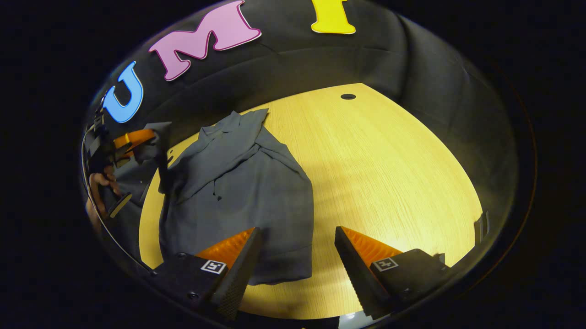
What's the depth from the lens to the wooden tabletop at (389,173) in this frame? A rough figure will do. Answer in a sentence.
The camera sees the wooden tabletop at (389,173) at a depth of 9in.
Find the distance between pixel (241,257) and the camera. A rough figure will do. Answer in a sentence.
The photo places pixel (241,257) at a depth of 3in.
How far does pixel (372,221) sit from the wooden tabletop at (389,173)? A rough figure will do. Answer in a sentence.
The distance from the wooden tabletop at (389,173) to pixel (372,221) is 4in.
